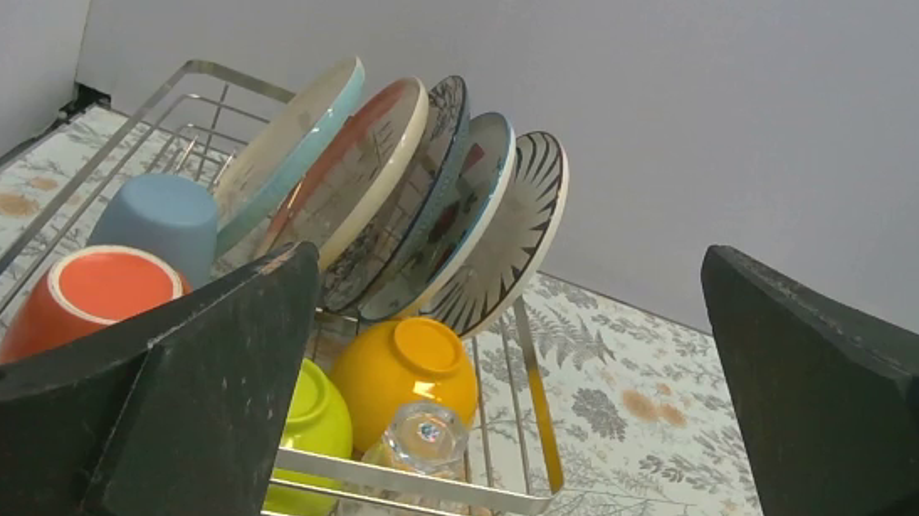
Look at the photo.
If the light-blue cup must leave the photo by the nearest side, which way does it travel, right or left?
A. left
B. right
A.
Is the light-blue cup closer to the image's left edge than to its right edge?
A. no
B. yes
B.
Compared with the right side of the image, does the left side show more or less of the orange mug?
A. more
B. less
A.
Would a gripper nudging the green bowl at (318, 427) straight to the image's vertical midline push it left or right?
A. right
B. left
A.
